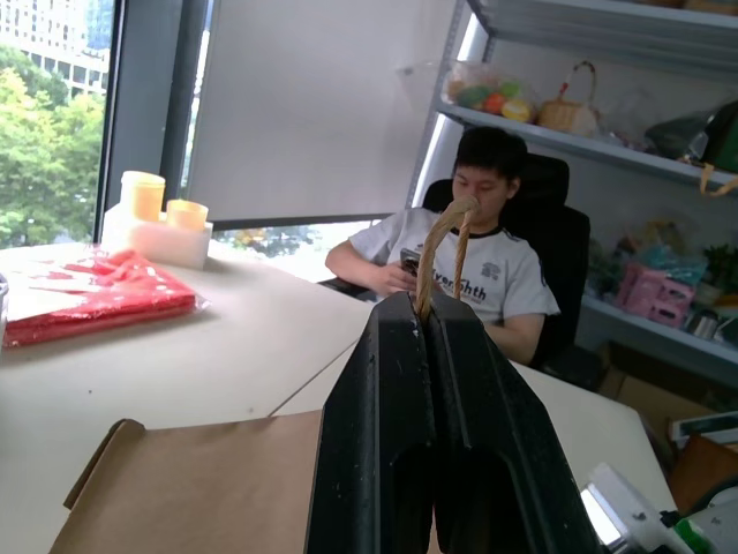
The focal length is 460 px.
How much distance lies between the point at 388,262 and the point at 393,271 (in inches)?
6.40

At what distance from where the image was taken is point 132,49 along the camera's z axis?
99.2 cm

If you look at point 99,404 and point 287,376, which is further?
point 287,376

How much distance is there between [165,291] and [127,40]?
0.753 meters

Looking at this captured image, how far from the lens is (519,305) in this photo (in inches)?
45.90

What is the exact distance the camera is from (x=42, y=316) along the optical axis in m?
0.423

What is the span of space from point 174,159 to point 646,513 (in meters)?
1.055

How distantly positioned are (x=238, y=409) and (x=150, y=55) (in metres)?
0.901

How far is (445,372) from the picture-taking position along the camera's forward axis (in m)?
0.067

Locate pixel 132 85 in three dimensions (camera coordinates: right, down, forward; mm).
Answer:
(-529, -436, 1009)

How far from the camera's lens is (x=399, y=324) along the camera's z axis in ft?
0.252

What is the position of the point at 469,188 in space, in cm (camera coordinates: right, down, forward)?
(24.5, -22.1, 110.1)

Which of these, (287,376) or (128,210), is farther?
(128,210)

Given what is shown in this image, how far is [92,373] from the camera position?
1.345ft

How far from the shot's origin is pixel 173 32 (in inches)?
37.50

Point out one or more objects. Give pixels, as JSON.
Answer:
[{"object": "person", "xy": [473, 255]}]

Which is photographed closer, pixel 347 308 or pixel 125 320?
pixel 125 320

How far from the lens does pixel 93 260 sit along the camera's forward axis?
0.572m
